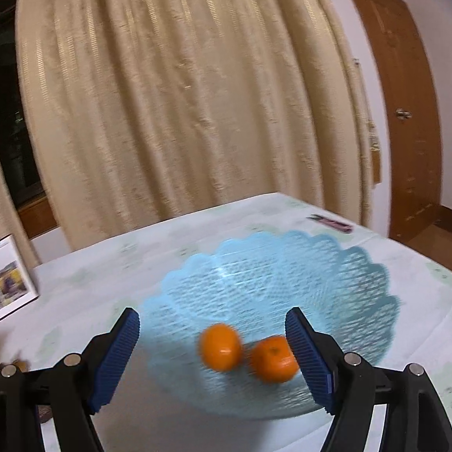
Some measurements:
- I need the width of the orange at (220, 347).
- Approximately 3.4 centimetres.
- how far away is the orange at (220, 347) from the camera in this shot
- Approximately 17.5 centimetres.
